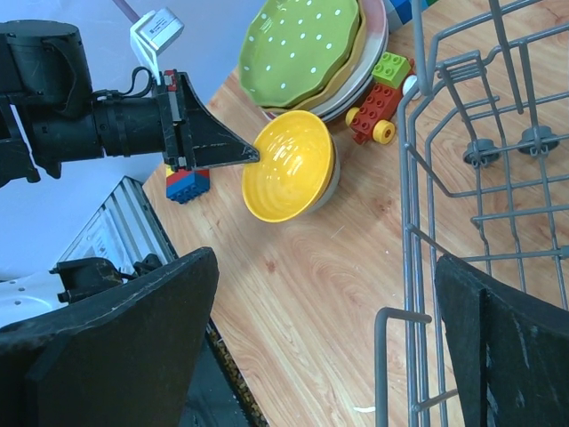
**How should the gripper move laterally to line up with the lime-green dotted plate at (303, 30): to the right or to the left?
[A] left
[B] right**
A

**Which direction on screen, down or up, brings the lime-green dotted plate at (303, 30) to the yellow bowl at (284, 181)?
[A] down
[B] up**
A

**Hey, can you tell me whether the gripper is to the left of the yellow bowl at (284, 181)?
[A] Yes
[B] No**
B

**fingertips short of the yellow bowl at (284, 181) after moving the gripper 40 cm forward?
[A] Yes
[B] No**
B

